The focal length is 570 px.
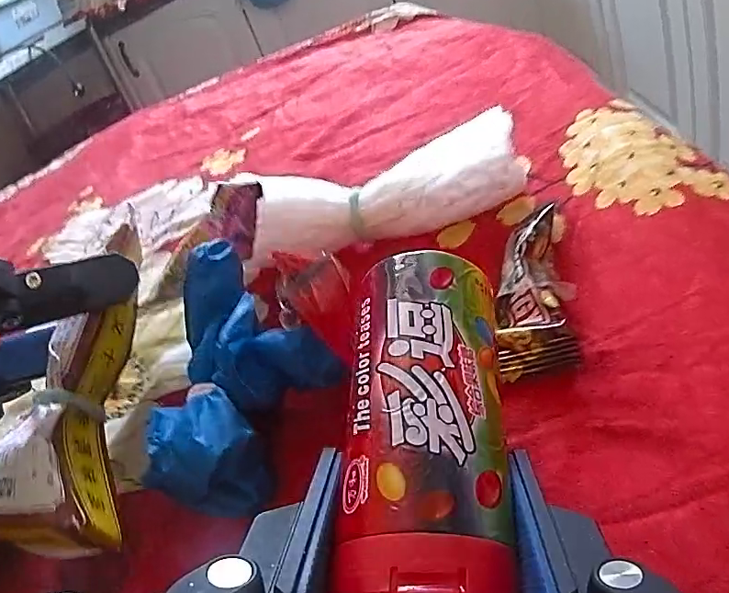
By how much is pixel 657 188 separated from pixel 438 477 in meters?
0.156

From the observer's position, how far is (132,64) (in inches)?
60.11

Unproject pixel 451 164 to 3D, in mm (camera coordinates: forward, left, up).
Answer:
(215, -33, 52)

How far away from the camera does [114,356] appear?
0.592ft

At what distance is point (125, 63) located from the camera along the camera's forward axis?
1.519 meters

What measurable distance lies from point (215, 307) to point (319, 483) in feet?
0.352

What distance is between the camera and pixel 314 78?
0.479 metres

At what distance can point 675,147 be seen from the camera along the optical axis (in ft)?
0.683

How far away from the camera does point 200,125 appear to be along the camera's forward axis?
0.506 meters

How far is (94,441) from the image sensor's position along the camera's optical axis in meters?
0.160

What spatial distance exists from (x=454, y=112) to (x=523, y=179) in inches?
5.20

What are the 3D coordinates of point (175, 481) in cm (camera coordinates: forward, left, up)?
(15.8, 5.8, -5.5)

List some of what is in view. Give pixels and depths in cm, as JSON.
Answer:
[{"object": "white rolled bag", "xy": [410, 192], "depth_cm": 22.1}, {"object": "dark foil wrapper", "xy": [534, 302], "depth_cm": 17.0}, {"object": "candy tube", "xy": [420, 422], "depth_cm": 10.4}, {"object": "sachet", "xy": [61, 440], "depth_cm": 14.7}]

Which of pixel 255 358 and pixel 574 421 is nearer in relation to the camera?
pixel 574 421

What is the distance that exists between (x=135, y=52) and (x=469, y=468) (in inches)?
69.39

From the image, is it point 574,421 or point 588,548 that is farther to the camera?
point 574,421

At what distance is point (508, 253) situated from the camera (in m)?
0.195

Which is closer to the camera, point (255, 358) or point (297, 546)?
point (297, 546)
